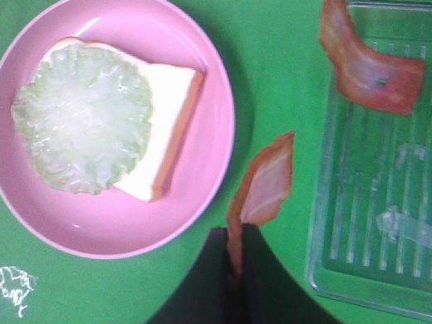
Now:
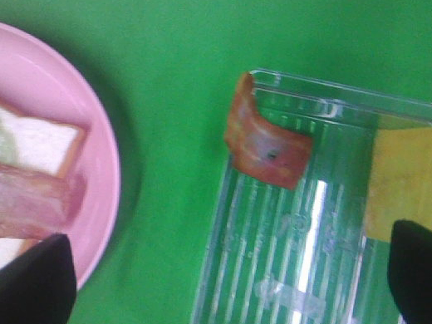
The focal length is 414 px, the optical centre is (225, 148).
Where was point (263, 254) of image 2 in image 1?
[382, 186]
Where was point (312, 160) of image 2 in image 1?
[428, 88]
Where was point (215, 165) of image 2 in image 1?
[324, 100]
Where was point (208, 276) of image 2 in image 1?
[324, 208]
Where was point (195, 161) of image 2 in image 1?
[304, 97]
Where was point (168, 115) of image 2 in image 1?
[276, 57]
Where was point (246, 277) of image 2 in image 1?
[364, 208]
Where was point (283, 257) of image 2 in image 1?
[405, 189]
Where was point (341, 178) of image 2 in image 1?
out of view
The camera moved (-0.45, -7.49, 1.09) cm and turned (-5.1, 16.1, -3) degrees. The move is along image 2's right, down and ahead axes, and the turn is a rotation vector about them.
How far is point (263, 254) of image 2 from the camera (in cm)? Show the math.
Match in image 1: (382, 186)
Lens distortion: small
Without the rotation = (382, 186) rotated by (5.1, -16.1, 3) degrees = (257, 152)
Disparity in y = 152 - 254 = -102 px
Pixels from centre = 152 - 148 = 4 px
Depth = (focal length * move down - pixels from centre * move ahead) / disparity = (414 * (-7.49) - 4 * 1.09) / (-102) = (-3100.86 - 4.36) / (-102) = -3105.22 / (-102) = 30.4 cm
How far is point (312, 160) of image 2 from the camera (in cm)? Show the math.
Match in image 1: (428, 88)
Lens distortion: small
Without the rotation = (428, 88) rotated by (5.1, -16.1, 3) degrees = (304, 64)
Disparity in y = 64 - 160 = -96 px
Pixels from centre = 64 - 148 = -84 px
Depth = (focal length * move down - pixels from centre * move ahead) / disparity = (414 * (-7.49) - (-84) * 1.09) / (-96) = (-3100.86 - (-91.56)) / (-96) = -3009.3 / (-96) = 31.3 cm
